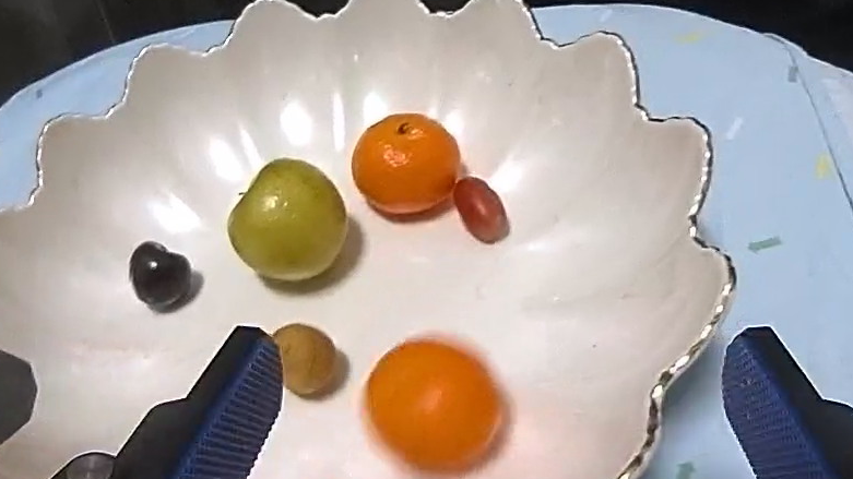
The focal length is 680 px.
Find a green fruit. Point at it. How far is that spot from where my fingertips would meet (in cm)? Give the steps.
Where the fingertips would meet: at (504, 334), depth ≈ 12.9 cm
Green fruit: at (285, 219), depth ≈ 24.3 cm
Ahead = object depth − fingertip depth = 24.3 − 12.9 = 11.4 cm
Right of the fingertips ≈ -8.1 cm
Down from the fingertips ≈ -1.0 cm
Total distance = √(ahead² + right² + down²) = √(11.4² + (-8.1)² + (-1.0)²) = 14.0 cm
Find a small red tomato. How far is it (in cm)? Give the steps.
Location: (478, 211)
Edges: (464, 177), (497, 241)
Size in the image = √((497 − 464)² + (241 − 177)²) = 72 px
Real size ≈ 3.0 cm
Depth = focal length × real size / size in the image = 680 × 3.0 / 72 = 28.3 cm
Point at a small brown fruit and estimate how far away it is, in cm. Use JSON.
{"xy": [307, 358], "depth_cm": 22.1}
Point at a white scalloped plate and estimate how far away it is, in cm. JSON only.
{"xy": [602, 94], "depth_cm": 26.7}
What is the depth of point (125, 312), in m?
0.253
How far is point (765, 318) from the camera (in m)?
0.242
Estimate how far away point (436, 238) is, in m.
0.282
